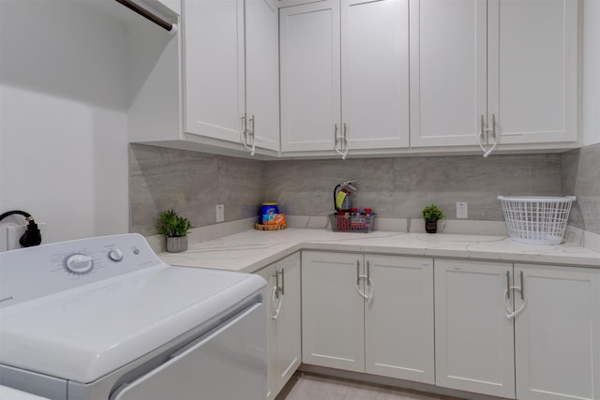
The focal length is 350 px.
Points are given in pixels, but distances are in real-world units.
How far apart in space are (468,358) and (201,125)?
68.2 inches

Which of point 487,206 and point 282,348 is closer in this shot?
point 282,348

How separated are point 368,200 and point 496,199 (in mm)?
803

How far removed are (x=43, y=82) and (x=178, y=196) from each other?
774mm

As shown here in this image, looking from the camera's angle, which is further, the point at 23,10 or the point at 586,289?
the point at 586,289

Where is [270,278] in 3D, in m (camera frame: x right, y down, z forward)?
(-0.14, 0.38, 1.69)

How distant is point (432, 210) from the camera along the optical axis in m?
2.30

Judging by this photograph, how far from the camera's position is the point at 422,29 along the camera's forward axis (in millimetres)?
2055

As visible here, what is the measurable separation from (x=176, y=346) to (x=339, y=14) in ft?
6.97

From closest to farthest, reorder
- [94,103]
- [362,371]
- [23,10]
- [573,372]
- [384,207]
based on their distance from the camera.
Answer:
1. [23,10]
2. [94,103]
3. [573,372]
4. [362,371]
5. [384,207]

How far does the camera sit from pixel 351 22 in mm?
2184

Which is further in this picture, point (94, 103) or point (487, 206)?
point (487, 206)

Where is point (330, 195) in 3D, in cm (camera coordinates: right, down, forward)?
(22, -3, 260)

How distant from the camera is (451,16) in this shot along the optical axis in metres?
2.00

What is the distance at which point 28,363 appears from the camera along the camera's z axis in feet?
2.13

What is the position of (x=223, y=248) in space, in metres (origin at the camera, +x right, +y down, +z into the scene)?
(-0.39, 0.25, 1.81)

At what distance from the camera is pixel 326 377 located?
2143 millimetres

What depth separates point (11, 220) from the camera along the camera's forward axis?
1.10 meters

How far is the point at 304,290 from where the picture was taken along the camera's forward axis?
2068mm

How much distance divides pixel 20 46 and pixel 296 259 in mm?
1488

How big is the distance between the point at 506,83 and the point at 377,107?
697 mm

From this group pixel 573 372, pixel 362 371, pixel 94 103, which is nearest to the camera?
pixel 94 103

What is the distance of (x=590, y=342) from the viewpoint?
1.61 m
